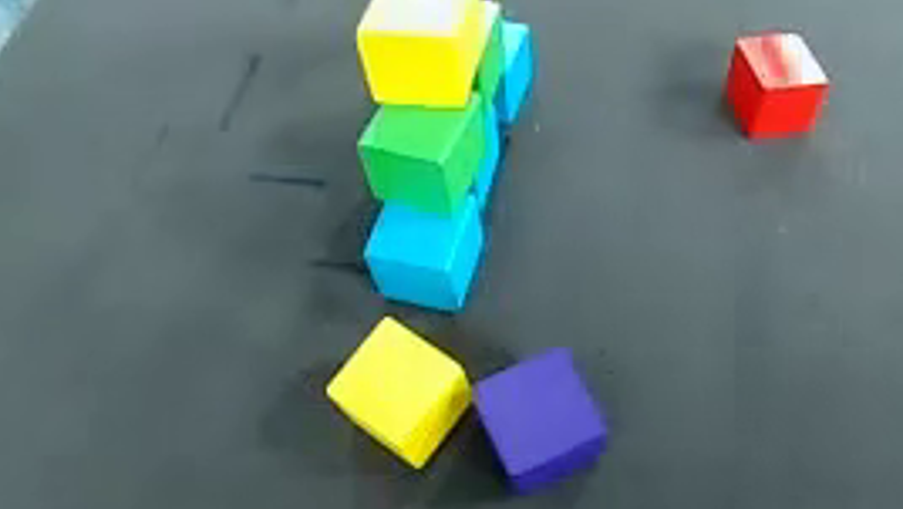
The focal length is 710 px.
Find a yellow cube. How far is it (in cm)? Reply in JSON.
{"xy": [402, 392], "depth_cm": 20.3}
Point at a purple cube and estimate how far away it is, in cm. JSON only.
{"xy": [544, 426], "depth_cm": 19.8}
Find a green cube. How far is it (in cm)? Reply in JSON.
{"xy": [419, 150], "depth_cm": 20.5}
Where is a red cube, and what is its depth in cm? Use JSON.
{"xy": [776, 82], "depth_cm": 25.5}
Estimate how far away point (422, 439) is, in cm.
20.6
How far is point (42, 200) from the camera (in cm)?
27.6
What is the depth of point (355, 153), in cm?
28.0
